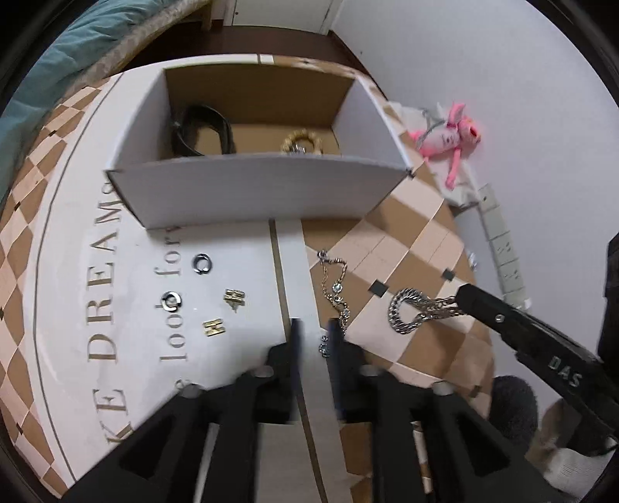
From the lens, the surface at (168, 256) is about 14 centimetres away.
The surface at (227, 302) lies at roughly 14 centimetres from the camera.
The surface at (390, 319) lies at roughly 17 centimetres from the camera.
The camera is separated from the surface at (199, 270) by 14 centimetres.
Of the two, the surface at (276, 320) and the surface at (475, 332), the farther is the surface at (475, 332).
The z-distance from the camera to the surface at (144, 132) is 11 centimetres.
